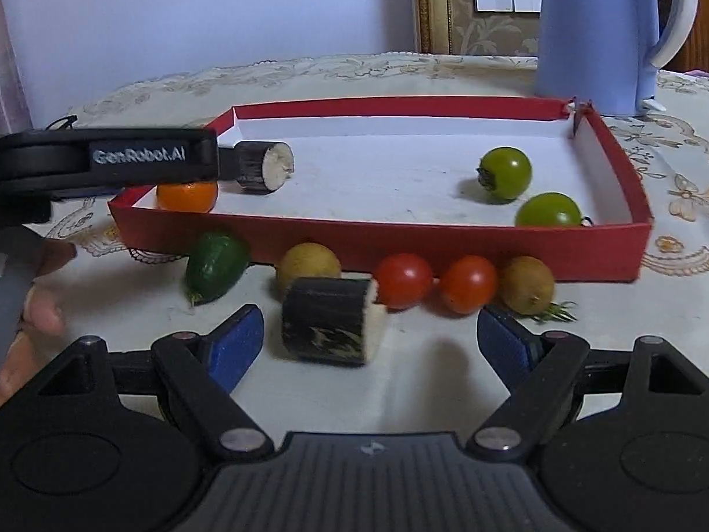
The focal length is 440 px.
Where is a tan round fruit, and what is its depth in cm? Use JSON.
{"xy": [310, 264], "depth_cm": 19.5}
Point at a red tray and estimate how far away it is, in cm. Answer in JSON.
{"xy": [434, 236], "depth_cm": 19.4}
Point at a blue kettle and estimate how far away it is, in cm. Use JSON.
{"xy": [609, 7], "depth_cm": 35.4}
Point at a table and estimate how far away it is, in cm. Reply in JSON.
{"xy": [696, 327], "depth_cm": 15.7}
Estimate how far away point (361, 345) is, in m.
0.155
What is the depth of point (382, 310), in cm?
18.6
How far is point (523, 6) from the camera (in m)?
0.862
